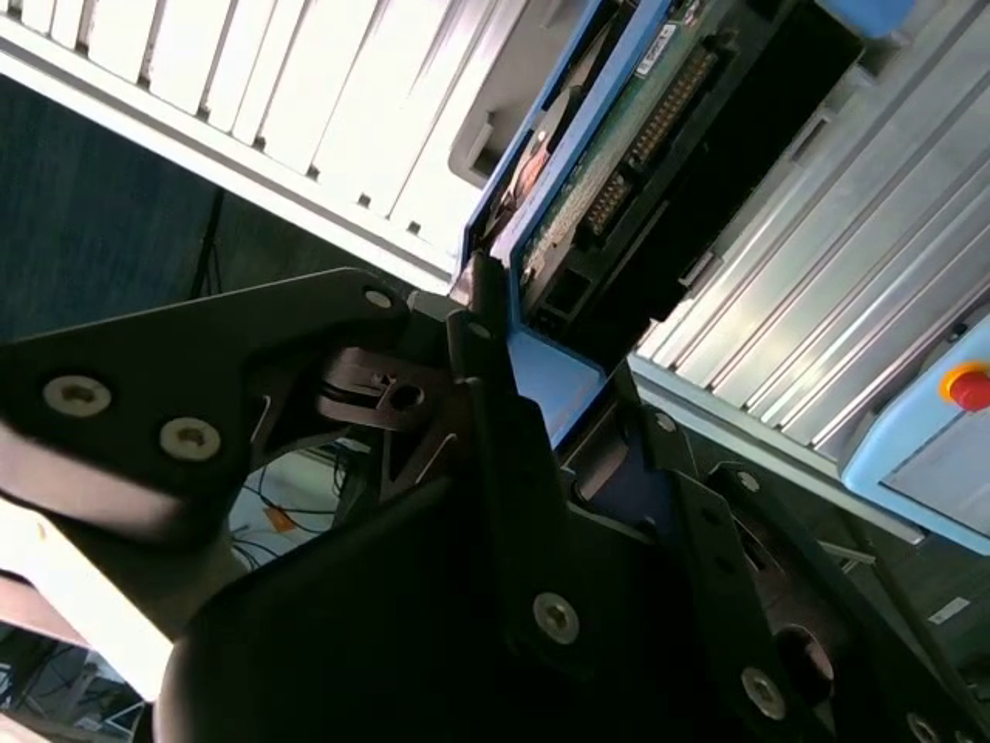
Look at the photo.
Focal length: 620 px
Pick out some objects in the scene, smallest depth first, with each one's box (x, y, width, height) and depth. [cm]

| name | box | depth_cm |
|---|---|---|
| green circuit board | [523, 0, 209, 277] | 11.7 |
| gray plastic part | [449, 0, 140, 187] | 37.9 |

